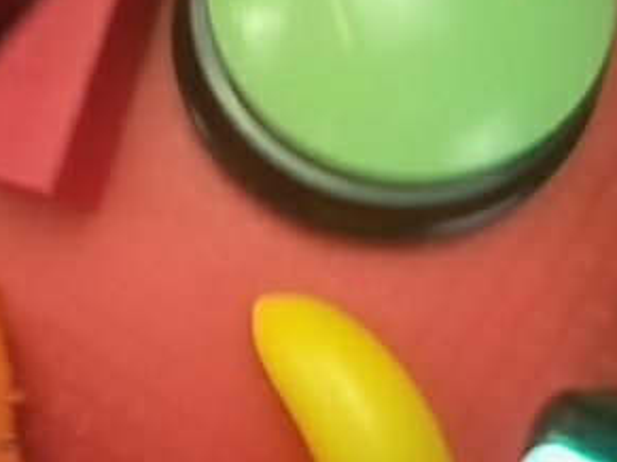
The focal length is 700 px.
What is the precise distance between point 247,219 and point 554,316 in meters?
0.069

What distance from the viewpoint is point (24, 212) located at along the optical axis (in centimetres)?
14.9

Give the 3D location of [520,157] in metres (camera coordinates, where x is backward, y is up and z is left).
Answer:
(-0.124, 0.013, -0.037)

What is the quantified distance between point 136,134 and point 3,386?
60 millimetres

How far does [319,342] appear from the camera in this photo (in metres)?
0.136

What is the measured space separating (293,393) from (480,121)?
0.061 meters

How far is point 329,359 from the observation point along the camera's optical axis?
134mm

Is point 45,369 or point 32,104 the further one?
point 45,369

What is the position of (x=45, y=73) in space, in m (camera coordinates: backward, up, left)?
(-0.124, 0.029, 0.047)

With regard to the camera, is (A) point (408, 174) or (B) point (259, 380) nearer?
(A) point (408, 174)

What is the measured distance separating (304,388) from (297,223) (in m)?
0.036

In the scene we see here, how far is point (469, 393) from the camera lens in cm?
14.8

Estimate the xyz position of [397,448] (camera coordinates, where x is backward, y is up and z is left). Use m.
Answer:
(-0.129, -0.040, -0.017)

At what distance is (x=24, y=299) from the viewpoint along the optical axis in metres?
0.147

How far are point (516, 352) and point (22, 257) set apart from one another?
108 mm

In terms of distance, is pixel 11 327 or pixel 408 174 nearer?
pixel 408 174

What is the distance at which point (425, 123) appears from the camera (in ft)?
0.393

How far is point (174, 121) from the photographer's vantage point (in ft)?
0.500

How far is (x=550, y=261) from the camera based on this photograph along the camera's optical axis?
152 mm

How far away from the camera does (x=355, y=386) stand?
13.2 centimetres

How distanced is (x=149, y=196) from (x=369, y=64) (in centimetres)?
5.8
